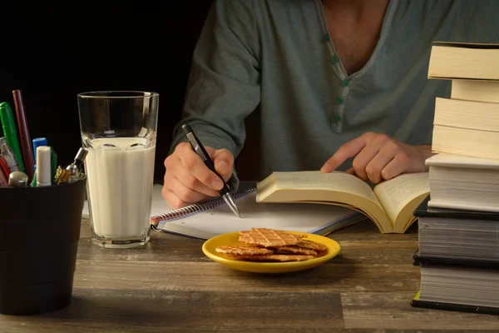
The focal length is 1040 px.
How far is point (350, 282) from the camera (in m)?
0.923
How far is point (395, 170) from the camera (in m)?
1.203
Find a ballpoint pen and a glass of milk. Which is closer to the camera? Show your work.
Ballpoint pen: at (210, 166), depth ≈ 116.2 cm
Glass of milk: at (119, 163), depth ≈ 101.6 cm
Depths: 101.6 < 116.2
Answer: glass of milk
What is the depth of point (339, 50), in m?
1.539
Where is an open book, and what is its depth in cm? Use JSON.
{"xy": [351, 195], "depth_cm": 108.0}
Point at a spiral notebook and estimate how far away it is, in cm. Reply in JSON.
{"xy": [249, 214], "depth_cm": 112.7}
